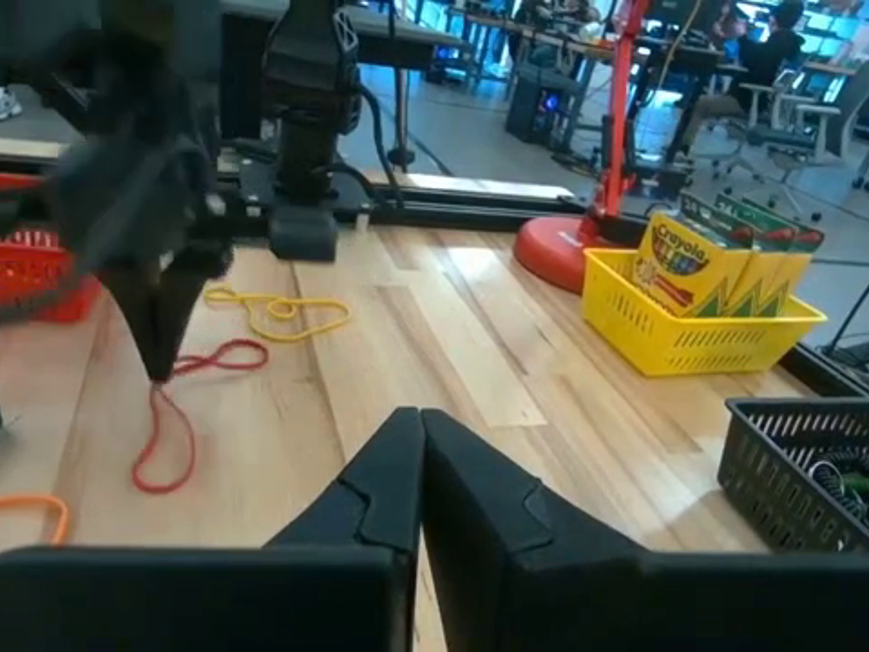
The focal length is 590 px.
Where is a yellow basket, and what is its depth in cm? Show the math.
Pixel: (672, 345)
Edge pixels: (583, 296), (785, 354)
Size in the image = sqrt((785 - 583)^2 + (354 - 296)^2) = 210 px
True size: about 15.6 cm
Distance from the camera = focal length * true size / size in the image = 590 * 15.6 / 210 = 43.8 cm
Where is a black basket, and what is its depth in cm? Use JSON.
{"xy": [793, 506], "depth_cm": 28.4}
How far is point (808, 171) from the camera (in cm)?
414.5
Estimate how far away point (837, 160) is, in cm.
379.4
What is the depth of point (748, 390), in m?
0.440
